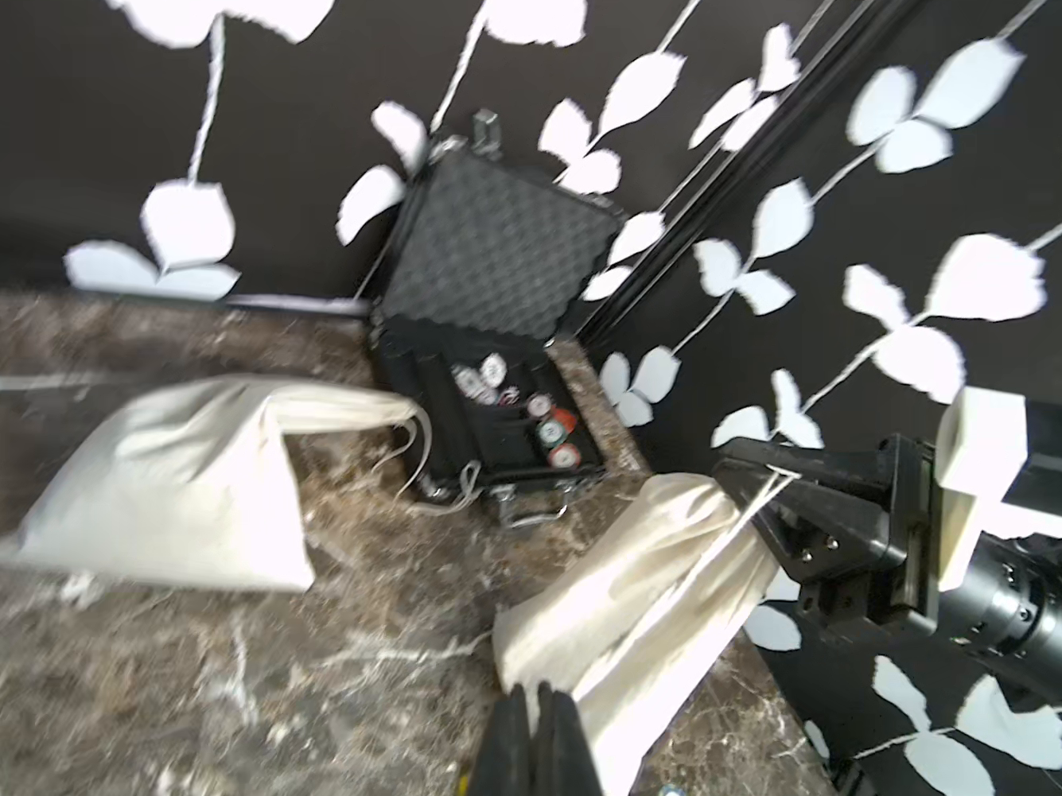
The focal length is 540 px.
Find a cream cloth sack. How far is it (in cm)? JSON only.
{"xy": [169, 504], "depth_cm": 32.4}
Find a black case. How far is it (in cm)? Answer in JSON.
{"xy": [493, 253], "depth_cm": 64.4}
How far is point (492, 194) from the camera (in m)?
0.586
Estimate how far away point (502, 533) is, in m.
0.597
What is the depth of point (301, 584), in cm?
41.5
